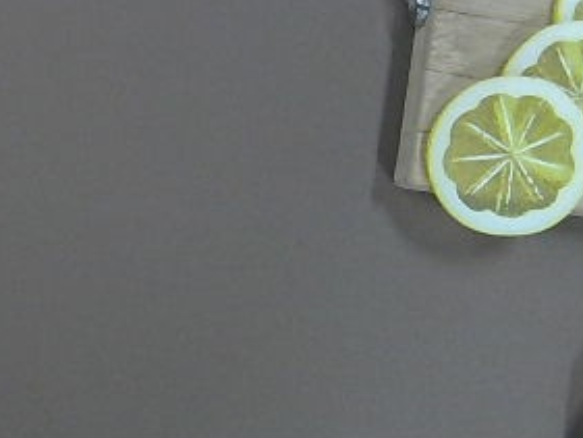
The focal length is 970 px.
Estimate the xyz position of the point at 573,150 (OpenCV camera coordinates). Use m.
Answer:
(0.099, -0.024, 0.364)

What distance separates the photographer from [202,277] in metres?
0.358

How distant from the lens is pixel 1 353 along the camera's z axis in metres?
0.340

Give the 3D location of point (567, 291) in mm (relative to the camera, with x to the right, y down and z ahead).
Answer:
(105, 28, 392)

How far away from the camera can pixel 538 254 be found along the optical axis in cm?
39.0

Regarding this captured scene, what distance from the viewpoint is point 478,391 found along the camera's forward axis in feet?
1.260

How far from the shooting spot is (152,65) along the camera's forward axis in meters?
0.353

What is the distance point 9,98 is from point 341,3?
0.129 m

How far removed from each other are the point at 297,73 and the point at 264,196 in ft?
0.156

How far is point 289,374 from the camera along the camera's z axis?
367 millimetres

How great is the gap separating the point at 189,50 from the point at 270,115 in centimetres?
3.8

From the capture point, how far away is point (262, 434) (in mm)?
364

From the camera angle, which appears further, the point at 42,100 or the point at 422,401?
the point at 422,401

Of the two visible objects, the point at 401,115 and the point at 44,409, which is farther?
the point at 401,115

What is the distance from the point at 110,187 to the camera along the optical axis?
350 millimetres

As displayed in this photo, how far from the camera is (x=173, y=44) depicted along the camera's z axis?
35.5cm

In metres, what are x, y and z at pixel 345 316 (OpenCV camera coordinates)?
(0.020, 0.037, 0.372)

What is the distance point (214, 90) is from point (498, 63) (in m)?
0.103

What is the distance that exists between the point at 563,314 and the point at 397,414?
7.6 centimetres

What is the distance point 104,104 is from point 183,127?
3.0 centimetres

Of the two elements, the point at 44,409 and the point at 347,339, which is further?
the point at 347,339
